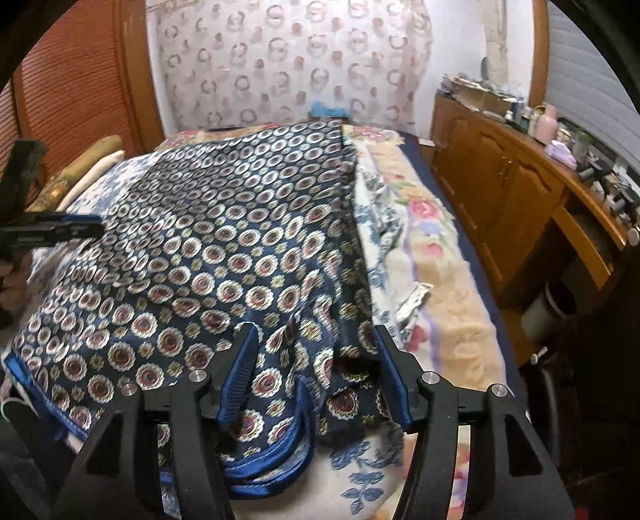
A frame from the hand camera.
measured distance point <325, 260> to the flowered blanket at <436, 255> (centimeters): 51.0
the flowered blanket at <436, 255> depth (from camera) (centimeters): 54.9
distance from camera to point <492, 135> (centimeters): 92.1
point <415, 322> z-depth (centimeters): 39.1
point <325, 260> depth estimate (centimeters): 13.3
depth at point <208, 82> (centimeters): 157.2
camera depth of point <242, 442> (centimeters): 8.3
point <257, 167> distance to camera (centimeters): 22.4
